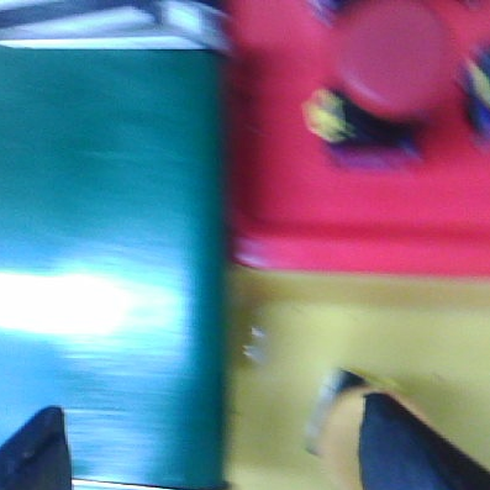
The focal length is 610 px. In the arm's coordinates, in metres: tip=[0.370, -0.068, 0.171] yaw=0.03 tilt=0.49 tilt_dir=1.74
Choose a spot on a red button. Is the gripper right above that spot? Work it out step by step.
Red button: pixel (394, 62)
Going straight down, the gripper lands at: (247, 398)
Offset right in the picture ≈ 0.052 m
Offset up in the picture ≈ 0.111 m
Picture right, in the arm's axes = (cos(yaw), sin(yaw)) = (cos(0.03), sin(0.03)) = (1.000, 0.030)
Picture up, in the arm's axes = (-sin(yaw), cos(yaw)) = (-0.030, 1.000)
Move = offset right * picture right + offset up * picture up = 0.052 * (1.000, 0.030) + 0.111 * (-0.030, 1.000) = (0.049, 0.113) m
Target = tip + move = (0.370, -0.068) + (0.049, 0.113) = (0.419, 0.045) m
Distance to move = sqrt(0.049^2 + 0.113^2) = 0.123 m
Lined up (within 0.02 m)? 0.123 >= 0.02, so no
